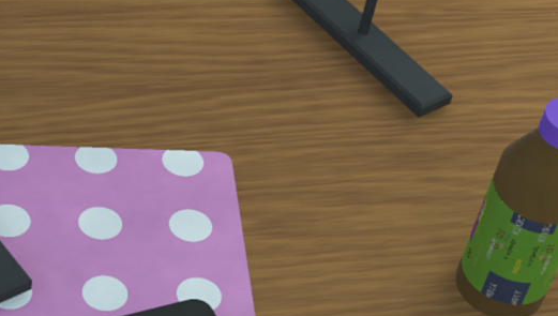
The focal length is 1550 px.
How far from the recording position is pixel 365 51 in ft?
3.561

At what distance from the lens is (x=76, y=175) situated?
96.8 centimetres

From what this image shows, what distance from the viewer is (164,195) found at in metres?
0.968

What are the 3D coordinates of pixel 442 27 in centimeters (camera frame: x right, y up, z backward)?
(12.0, 9.6, -114.2)

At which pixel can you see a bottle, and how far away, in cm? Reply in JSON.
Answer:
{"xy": [530, 214], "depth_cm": 88.5}

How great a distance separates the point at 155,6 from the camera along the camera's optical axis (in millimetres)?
1101

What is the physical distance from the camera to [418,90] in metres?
1.065

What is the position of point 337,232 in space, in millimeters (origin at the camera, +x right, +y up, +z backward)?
(37, -47, -974)

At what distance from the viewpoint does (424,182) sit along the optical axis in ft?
3.348

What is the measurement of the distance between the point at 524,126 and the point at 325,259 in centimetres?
20.5

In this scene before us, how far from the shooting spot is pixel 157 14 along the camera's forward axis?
3.596 ft

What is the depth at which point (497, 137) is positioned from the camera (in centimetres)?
106.5

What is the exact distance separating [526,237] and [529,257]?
1.7 centimetres
